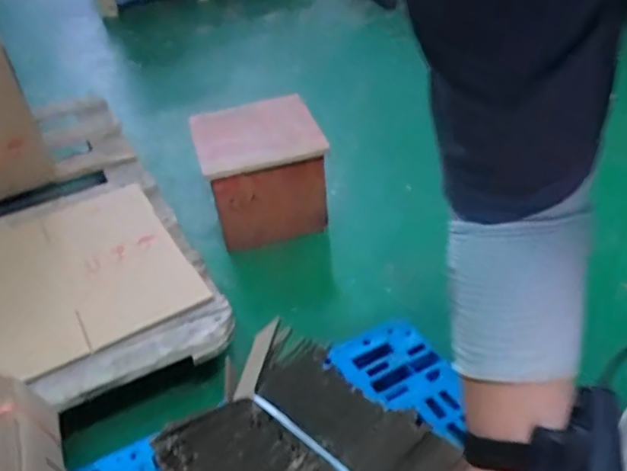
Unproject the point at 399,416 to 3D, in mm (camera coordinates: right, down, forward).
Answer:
(94, 197, 661)

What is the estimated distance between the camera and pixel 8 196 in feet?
4.69

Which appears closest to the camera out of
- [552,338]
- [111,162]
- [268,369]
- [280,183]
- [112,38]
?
[552,338]

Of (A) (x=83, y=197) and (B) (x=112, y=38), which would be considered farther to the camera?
(B) (x=112, y=38)

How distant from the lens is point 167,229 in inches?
49.63

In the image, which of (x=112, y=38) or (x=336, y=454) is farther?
(x=112, y=38)

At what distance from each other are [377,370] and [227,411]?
31.5cm

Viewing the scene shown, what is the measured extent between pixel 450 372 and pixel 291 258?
19.82 inches

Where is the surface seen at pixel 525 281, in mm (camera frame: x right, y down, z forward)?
(126, 27, 360)

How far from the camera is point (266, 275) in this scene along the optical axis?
128.5 centimetres

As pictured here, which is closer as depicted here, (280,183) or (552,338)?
(552,338)

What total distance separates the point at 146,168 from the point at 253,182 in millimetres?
307

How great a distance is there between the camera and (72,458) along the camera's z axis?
964 millimetres

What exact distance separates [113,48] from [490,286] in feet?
8.56

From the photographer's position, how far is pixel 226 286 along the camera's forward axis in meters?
1.30

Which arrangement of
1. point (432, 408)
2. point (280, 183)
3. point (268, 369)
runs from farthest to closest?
point (280, 183) > point (432, 408) > point (268, 369)

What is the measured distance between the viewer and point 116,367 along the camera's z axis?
3.127 feet

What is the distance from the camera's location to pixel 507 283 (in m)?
0.36

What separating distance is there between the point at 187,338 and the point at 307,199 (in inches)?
17.75

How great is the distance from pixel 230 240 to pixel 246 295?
137 millimetres

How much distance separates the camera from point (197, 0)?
103.10 inches

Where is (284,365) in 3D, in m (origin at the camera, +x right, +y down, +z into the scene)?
(-0.035, 0.155, 0.726)

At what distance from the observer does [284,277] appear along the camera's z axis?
128.1 centimetres
